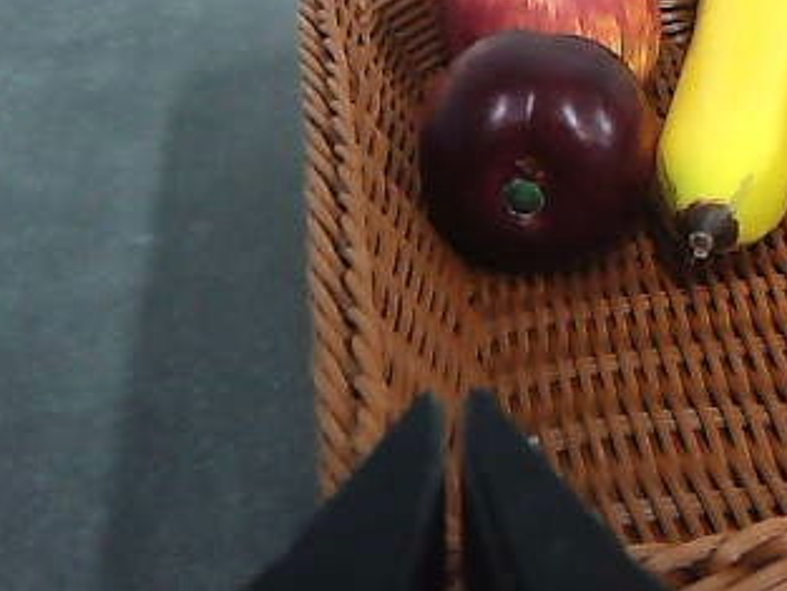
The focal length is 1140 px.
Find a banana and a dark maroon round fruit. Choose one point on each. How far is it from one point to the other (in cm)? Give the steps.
Banana: at (740, 124), depth ≈ 29.9 cm
Dark maroon round fruit: at (539, 137), depth ≈ 29.1 cm
Gap across the image ≈ 5.3 cm
Depth gap = 29.9 - 29.1 = 0.8 cm
Total distance = sqrt(gap across the image^2 + depth gap^2) = sqrt(5.3^2 + 0.8^2) = 5.4 cm
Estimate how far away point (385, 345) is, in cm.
22.9
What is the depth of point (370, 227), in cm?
26.3
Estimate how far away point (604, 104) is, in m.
0.294
